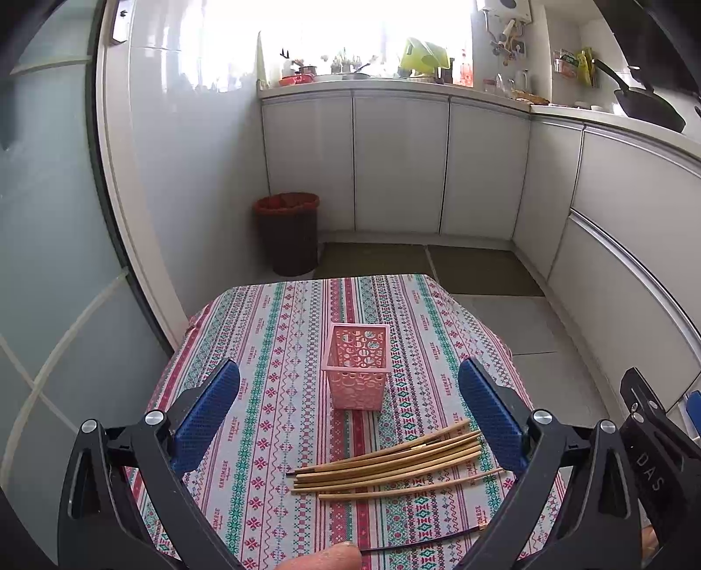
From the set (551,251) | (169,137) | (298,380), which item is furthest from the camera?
(551,251)

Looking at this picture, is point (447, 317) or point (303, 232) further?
point (303, 232)

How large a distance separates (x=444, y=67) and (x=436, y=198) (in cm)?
78.7

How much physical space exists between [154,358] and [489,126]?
136.4 centimetres

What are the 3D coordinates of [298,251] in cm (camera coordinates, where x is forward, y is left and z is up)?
(105.9, 20.8, 13.8)

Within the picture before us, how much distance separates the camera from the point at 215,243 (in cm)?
77.2

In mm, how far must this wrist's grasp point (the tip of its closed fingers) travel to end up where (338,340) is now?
229

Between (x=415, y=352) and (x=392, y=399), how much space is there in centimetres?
10.0

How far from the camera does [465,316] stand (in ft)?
1.680

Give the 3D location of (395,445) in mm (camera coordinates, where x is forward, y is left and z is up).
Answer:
(299, -57, -202)

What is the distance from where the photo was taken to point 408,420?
328 millimetres

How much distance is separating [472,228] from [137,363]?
134.7cm

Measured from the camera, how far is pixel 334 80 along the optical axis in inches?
41.40

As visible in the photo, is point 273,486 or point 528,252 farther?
point 528,252

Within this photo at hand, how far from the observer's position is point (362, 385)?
1.004 ft

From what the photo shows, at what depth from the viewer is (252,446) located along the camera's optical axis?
0.963ft

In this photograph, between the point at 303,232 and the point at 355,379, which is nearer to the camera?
the point at 355,379

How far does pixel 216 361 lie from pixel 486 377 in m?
0.444

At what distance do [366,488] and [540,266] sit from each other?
1.083 m

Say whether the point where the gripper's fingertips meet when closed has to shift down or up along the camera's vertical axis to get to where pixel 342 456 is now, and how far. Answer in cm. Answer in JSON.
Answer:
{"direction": "down", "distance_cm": 17.6}

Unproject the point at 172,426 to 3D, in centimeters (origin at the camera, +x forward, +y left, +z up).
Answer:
(6.2, 5.5, -4.3)

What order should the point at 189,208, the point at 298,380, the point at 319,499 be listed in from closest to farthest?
the point at 319,499
the point at 298,380
the point at 189,208

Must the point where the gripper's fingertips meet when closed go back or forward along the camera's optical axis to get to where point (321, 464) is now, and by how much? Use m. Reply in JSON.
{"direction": "forward", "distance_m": 0.149}

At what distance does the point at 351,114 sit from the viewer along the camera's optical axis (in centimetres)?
94.7

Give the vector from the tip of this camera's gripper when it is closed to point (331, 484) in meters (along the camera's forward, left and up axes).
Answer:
(0.124, 0.022, -0.198)

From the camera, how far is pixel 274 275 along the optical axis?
3.685 ft

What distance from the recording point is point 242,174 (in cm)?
90.0
